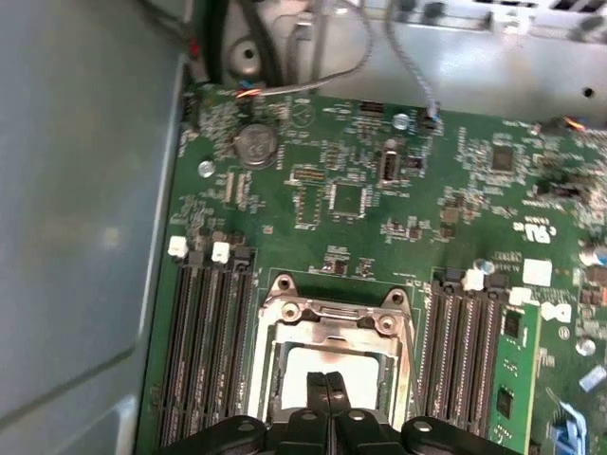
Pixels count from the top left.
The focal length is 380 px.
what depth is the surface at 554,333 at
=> about 18.1 centimetres
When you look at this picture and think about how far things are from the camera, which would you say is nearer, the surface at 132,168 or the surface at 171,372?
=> the surface at 132,168
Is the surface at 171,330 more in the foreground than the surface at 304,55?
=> yes
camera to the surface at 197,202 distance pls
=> about 18.9 centimetres
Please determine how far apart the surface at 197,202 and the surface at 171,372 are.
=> about 8.4 centimetres
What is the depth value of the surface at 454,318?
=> about 17.8 centimetres
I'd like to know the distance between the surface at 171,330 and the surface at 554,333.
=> about 18.6 centimetres
